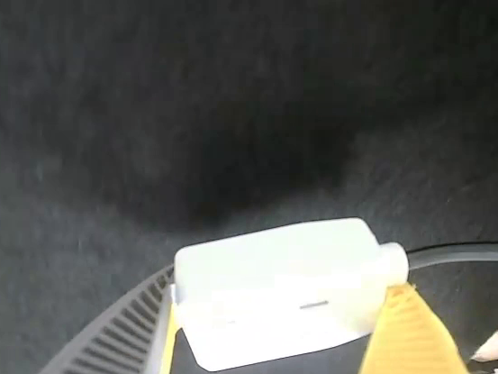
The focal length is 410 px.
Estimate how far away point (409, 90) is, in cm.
12.1
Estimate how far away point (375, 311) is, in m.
0.111
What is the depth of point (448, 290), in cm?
17.1
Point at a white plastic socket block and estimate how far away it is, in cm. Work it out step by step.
Pixel: (298, 288)
Edge pixels: (177, 314), (407, 266)
Size in the image = √((407 − 177)² + (314 − 266)²) = 235 px
Actual size ≈ 6.0 cm
Depth = focal length × actual size / size in the image = 410 × 6.0 / 235 = 10.5 cm
